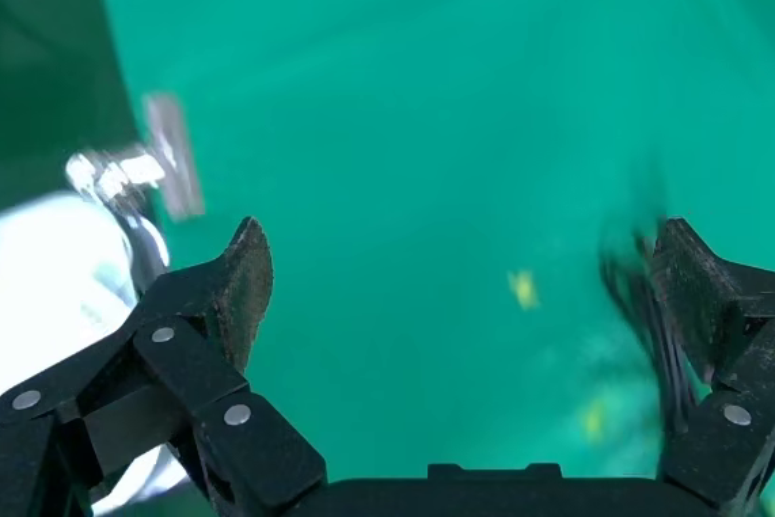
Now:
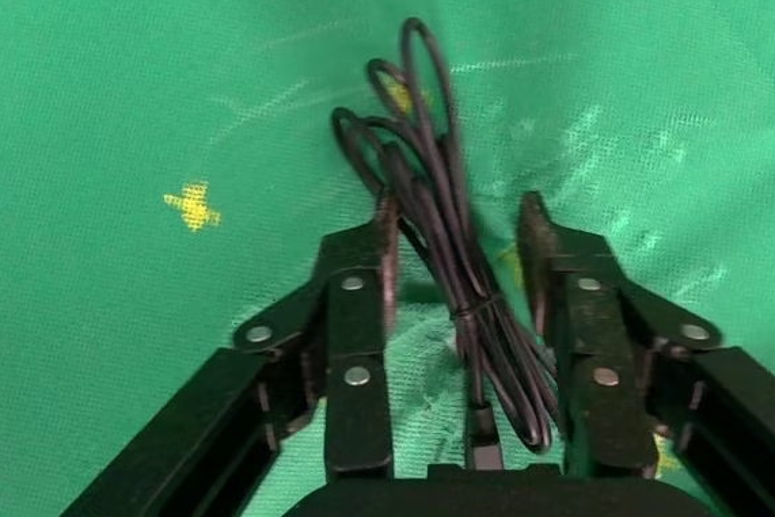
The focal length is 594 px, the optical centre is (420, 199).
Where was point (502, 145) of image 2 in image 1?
hidden
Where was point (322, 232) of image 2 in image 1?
[590, 323]
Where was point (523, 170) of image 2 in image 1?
hidden
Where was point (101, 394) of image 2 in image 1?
[447, 384]
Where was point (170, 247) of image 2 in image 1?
[502, 310]
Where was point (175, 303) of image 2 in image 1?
[499, 343]
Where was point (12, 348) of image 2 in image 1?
[404, 344]
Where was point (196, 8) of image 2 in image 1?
[540, 176]
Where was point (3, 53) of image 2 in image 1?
[430, 178]
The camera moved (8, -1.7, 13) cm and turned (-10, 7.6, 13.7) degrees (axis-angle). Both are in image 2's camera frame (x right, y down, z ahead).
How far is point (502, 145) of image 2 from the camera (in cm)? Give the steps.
Match in image 1: hidden, so can't triangulate
Estimated depth ≈ 18.3 cm
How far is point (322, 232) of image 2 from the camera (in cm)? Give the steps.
Match in image 1: (590, 323)
Lens distortion: small
Without the rotation = (590, 323) rotated by (10, -7.6, -13.7) degrees = (517, 184)
Disparity in x = 517 - 322 = 195 px
Pixels from centre = 517 - 420 = 97 px
Depth = (focal length * move right - pixels from centre * move ahead) / disparity = (594 * 8 - 97 * 13) / 195 = (4752 - 1261) / 195 = 3491 / 195 = 17.9 cm
